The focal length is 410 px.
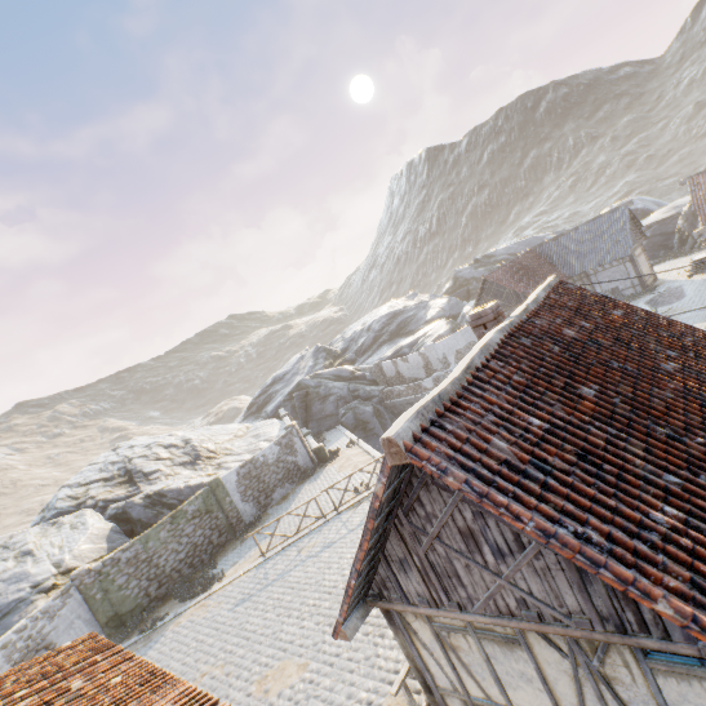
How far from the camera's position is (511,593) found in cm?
489

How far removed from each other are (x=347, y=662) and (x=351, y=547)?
4984 mm

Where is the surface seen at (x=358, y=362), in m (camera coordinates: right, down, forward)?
(0.68, 1.01, 43.45)

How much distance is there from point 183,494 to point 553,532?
23.0 meters

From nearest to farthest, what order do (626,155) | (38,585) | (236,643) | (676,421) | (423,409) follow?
(423,409)
(676,421)
(236,643)
(38,585)
(626,155)

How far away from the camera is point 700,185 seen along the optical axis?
24713 millimetres

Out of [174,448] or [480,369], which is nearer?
[480,369]

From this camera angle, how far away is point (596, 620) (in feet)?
14.0

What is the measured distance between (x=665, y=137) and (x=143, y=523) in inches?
3947

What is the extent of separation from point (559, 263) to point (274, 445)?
24671 millimetres

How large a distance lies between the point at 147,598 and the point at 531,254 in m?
32.9

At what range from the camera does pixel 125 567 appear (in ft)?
59.7

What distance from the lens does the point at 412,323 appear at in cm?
4486

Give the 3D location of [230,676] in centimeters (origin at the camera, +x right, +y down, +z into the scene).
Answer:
(-337, 902, 1161)

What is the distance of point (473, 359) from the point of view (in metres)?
5.76

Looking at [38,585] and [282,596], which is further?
[38,585]

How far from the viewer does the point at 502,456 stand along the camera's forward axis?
424 cm

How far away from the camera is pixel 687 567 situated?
3.46m

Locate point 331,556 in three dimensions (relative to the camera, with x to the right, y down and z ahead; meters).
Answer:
(-0.75, 7.44, 15.03)

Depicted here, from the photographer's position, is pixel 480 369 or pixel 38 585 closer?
pixel 480 369

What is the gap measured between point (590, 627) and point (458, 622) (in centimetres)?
223

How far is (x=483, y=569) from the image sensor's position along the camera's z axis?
4.99 m

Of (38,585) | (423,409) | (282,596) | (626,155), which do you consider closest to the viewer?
(423,409)
